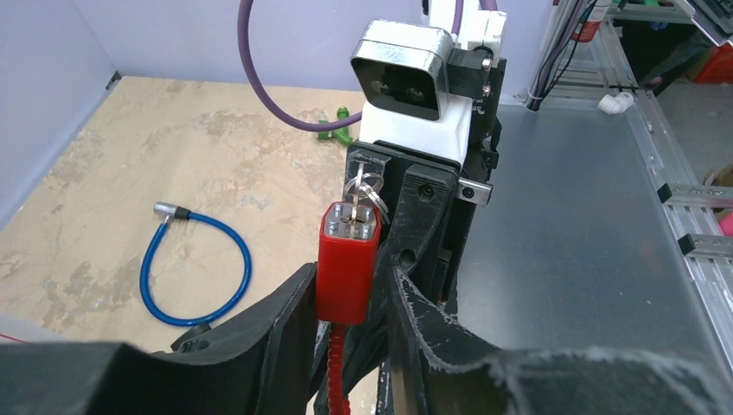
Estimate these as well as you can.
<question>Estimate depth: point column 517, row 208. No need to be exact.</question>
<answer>Somewhere near 70 cm.</answer>
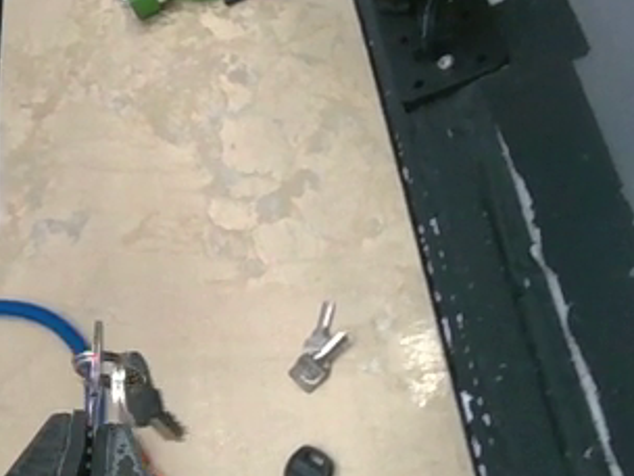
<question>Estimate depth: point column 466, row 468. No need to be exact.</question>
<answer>Somewhere near 49 cm.</answer>
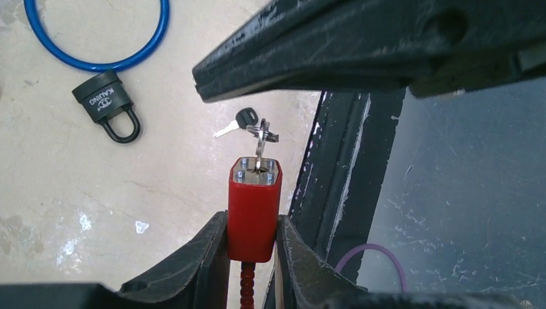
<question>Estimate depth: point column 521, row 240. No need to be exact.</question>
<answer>Somewhere near 47 cm.</answer>
